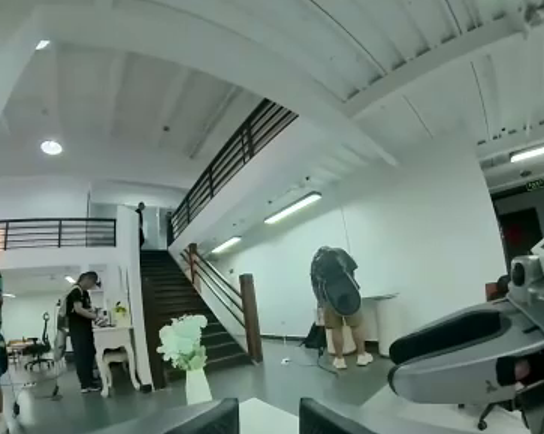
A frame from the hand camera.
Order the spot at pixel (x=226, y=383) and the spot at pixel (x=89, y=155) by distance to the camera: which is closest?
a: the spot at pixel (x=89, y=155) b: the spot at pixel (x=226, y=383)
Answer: b
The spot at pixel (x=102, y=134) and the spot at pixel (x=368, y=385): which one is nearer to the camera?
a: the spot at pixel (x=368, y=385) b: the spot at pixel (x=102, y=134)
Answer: a
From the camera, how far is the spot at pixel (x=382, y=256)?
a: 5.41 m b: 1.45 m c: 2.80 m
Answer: c
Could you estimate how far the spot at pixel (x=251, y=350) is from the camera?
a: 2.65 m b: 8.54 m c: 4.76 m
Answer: a
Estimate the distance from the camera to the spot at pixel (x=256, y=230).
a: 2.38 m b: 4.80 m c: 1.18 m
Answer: b
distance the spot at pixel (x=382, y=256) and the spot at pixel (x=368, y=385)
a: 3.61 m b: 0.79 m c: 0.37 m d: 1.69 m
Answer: d
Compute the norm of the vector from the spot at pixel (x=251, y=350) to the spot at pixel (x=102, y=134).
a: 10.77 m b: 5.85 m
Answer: b
